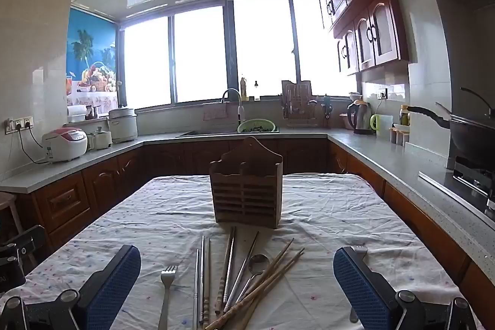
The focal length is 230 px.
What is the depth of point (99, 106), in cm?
207.4
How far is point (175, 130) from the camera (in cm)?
230.4
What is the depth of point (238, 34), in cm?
208.9
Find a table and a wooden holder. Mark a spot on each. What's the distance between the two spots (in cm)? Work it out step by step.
Table: at (325, 207), depth ≈ 55.3 cm
Wooden holder: at (246, 192), depth ≈ 48.5 cm
Gap across the image ≈ 20.9 cm
Depth gap = 55.3 − 48.5 = 6.8 cm
Total distance = √(gap across the image² + depth gap²) = √(20.9² + 6.8²) = 22.0 cm
